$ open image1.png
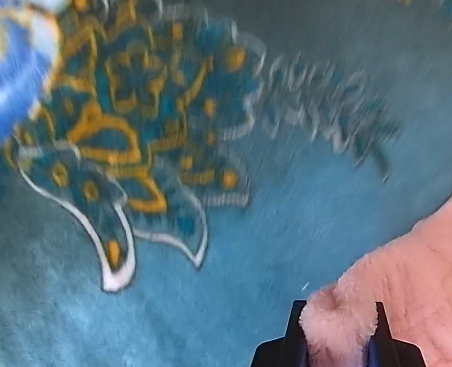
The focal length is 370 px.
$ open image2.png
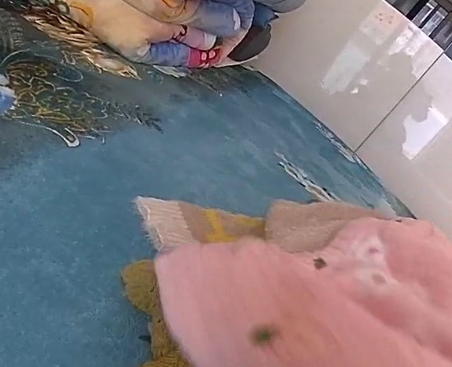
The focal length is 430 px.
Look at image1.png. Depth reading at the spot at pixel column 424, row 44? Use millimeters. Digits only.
256

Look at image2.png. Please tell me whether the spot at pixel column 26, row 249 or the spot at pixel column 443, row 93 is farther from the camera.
spot at pixel column 443, row 93

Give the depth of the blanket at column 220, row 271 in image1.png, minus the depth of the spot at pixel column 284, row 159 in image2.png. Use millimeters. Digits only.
-669

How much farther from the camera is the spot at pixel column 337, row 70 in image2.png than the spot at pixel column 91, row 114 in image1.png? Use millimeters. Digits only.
1334

